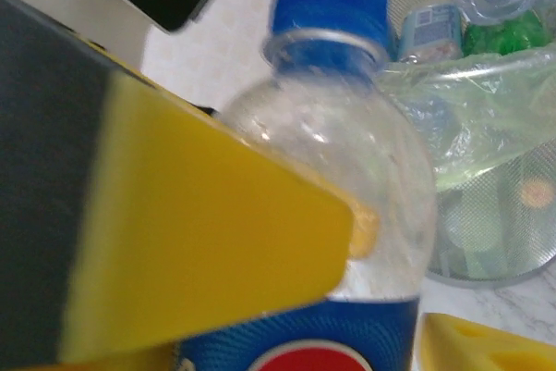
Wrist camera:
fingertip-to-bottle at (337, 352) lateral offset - Right: 0.3 in.
